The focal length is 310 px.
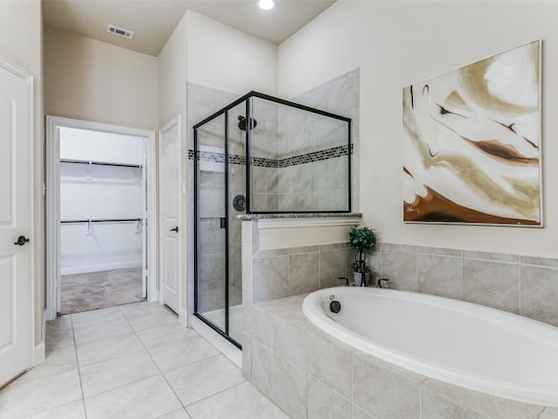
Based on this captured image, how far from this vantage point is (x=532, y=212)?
1587 millimetres

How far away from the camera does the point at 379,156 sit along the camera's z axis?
237 centimetres

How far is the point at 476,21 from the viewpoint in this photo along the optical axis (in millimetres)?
1796

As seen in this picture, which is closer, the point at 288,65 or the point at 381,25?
the point at 381,25

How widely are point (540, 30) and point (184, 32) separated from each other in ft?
9.04

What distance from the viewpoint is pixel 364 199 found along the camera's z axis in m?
2.49

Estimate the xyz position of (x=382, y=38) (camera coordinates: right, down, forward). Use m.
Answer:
(0.79, -1.30, 2.33)

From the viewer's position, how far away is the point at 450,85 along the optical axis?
1.91 meters

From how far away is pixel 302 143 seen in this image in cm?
269

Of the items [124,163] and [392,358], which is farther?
[124,163]

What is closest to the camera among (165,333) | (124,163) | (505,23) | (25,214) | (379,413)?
(379,413)

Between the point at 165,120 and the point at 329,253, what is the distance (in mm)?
2425

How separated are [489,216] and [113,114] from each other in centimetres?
365

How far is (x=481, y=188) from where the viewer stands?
1.78 metres

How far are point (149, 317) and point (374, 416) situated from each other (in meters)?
2.62

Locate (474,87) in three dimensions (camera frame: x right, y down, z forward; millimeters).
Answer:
(1154, -719, 1801)

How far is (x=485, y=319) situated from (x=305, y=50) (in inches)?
110

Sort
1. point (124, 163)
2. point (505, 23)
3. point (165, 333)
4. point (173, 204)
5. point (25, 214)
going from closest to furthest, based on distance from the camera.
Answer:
point (505, 23) → point (25, 214) → point (165, 333) → point (173, 204) → point (124, 163)

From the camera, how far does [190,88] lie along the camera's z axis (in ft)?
9.65

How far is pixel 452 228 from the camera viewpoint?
76.3 inches

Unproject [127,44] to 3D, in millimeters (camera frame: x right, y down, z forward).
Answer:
(-1671, -1824, 3438)

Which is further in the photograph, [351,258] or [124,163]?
[124,163]

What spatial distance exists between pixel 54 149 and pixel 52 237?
888 millimetres
